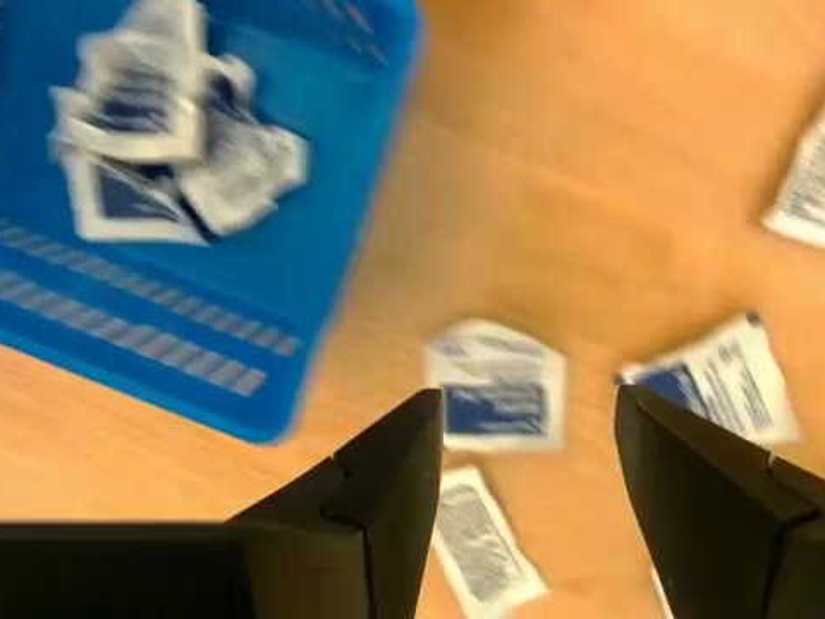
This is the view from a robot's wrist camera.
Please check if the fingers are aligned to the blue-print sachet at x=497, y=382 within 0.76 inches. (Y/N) N
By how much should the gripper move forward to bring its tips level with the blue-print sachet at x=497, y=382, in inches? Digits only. 3
